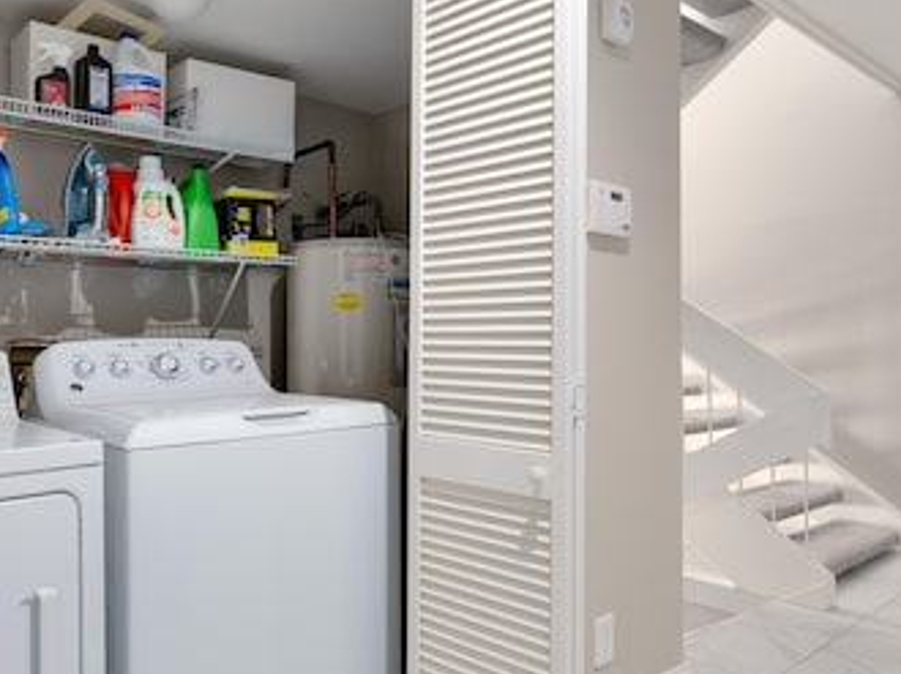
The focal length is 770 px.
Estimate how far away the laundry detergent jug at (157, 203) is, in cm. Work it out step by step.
Opposite edges: (156, 155), (156, 249)
Real span ~ 24.7 cm
Span in the image = 249 - 155 = 94 px
Depth = focal length * real span / span in the image = 770 * 24.7 / 94 = 202.3 cm
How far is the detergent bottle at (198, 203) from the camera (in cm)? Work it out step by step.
Opposite edges: (197, 164), (203, 252)
Real span ~ 24.5 cm
Span in the image = sqrt((203 - 197)**2 + (252 - 164)**2) = 88 px
Depth = focal length * real span / span in the image = 770 * 24.5 / 88 = 214.4 cm
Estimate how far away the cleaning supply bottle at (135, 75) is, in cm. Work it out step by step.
Opposite edges: (138, 40), (138, 123)
Real span ~ 21.3 cm
Span in the image = 123 - 40 = 83 px
Depth = focal length * real span / span in the image = 770 * 21.3 / 83 = 197.6 cm
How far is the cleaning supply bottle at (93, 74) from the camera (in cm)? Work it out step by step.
Opposite edges: (93, 42), (93, 113)
Real span ~ 18.1 cm
Span in the image = 113 - 42 = 71 px
Depth = focal length * real span / span in the image = 770 * 18.1 / 71 = 196.3 cm
